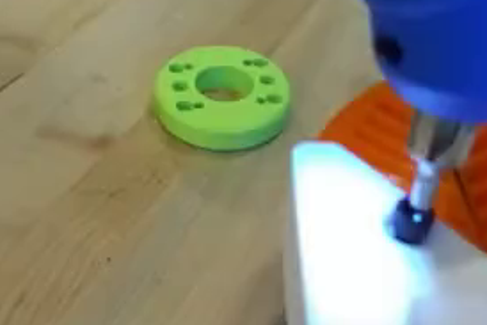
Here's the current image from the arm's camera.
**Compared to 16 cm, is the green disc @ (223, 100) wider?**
Nope.

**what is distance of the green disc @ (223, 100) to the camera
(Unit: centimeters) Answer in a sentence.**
That's 43.0 cm.

